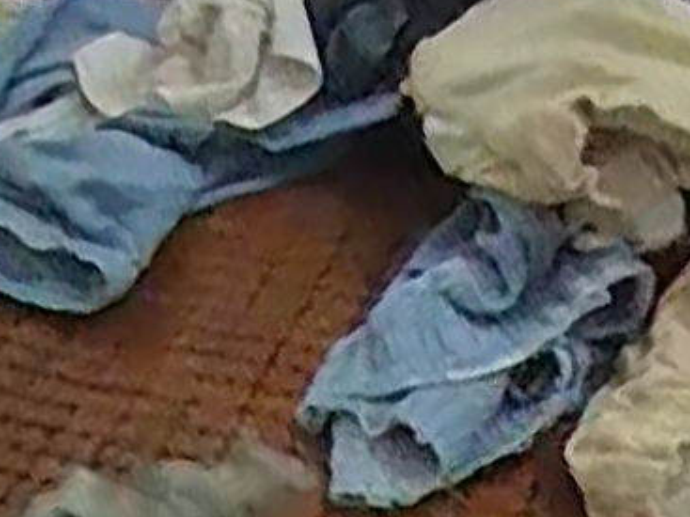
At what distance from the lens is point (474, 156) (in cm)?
70.7

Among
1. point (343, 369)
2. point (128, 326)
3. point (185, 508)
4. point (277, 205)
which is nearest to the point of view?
point (185, 508)

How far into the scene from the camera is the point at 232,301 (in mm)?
768

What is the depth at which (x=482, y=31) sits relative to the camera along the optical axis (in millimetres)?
817

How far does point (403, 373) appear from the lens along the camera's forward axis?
0.660 metres

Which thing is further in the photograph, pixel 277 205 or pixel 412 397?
pixel 277 205

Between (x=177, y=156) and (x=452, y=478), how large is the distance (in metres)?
0.284

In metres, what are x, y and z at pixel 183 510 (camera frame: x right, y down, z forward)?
(-0.043, 0.067, 0.388)

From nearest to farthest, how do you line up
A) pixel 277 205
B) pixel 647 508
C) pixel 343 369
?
pixel 647 508, pixel 343 369, pixel 277 205

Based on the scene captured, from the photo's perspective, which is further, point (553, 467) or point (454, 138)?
point (454, 138)

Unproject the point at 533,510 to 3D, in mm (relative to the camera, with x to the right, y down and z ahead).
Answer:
(81, 109, 637)

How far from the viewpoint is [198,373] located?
721 millimetres

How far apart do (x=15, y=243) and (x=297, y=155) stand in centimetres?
18.4

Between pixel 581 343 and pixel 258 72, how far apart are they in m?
0.275

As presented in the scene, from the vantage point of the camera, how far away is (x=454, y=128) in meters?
0.730

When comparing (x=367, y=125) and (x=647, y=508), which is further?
(x=367, y=125)

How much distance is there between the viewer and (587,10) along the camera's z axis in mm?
801

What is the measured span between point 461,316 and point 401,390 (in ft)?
0.157

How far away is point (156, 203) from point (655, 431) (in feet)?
1.041

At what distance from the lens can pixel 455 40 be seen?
820 millimetres

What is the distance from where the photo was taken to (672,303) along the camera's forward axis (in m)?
0.668

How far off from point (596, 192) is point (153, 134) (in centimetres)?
30.4

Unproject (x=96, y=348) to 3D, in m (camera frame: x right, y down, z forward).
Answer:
(-0.126, 0.046, 0.736)
